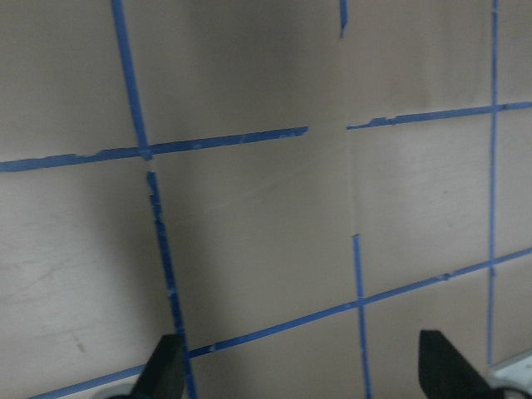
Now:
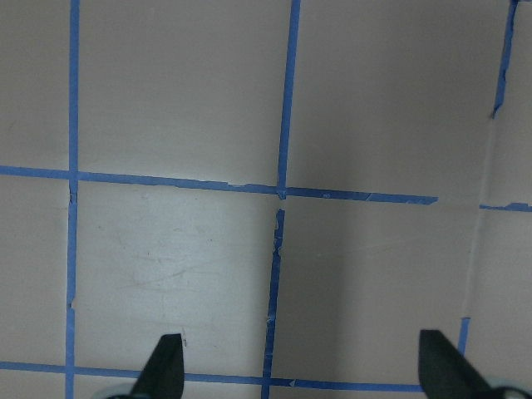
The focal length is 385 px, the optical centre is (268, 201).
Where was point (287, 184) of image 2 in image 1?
[149, 142]
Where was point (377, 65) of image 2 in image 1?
out of view
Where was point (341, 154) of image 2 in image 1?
[202, 98]
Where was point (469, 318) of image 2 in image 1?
[358, 235]
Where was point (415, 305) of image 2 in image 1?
[309, 236]
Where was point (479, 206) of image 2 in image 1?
[346, 128]
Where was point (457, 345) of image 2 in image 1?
[353, 262]
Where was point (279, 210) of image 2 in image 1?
[148, 173]
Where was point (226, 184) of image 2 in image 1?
[74, 155]
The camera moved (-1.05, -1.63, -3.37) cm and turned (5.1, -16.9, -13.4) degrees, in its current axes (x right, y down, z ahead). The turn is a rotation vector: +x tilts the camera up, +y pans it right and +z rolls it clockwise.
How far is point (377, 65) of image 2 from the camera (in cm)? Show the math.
In image 1: out of view, so can't triangulate
Depth by eye ≈ 44.1 cm
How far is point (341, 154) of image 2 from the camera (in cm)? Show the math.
In image 1: (202, 98)
Lens distortion: small
With the camera's turn undone = (202, 98) rotated by (-5.1, 16.9, 13.4) degrees = (337, 135)
Parallax in y = 135 − 154 = -19 px
Pixels from centre = 135 − 201 = -66 px
Depth = (focal length × move down − pixels from centre × move ahead) / parallax = (385 × (-1.63) − (-66) × (-3.37)) / (-19) = (-627.55 − 222.42) / (-19) = -849.97 / (-19) = 44.7 cm
